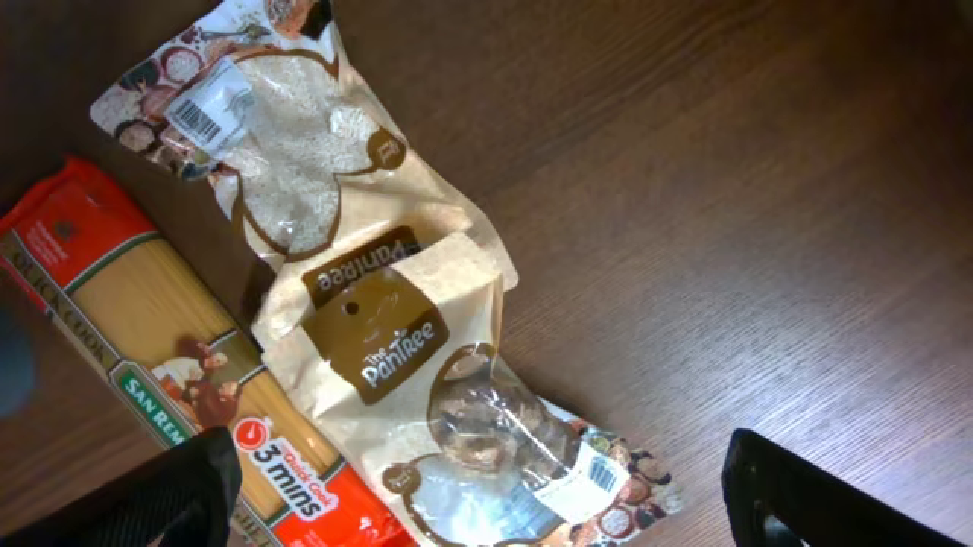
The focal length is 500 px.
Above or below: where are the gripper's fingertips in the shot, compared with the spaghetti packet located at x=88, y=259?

Below.

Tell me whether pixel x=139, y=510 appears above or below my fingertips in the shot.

Below.

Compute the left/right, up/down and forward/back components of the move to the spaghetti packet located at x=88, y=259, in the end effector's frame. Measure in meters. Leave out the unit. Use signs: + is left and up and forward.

0.230, -0.039, 0.188

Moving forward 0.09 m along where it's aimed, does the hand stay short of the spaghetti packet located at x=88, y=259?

Yes.

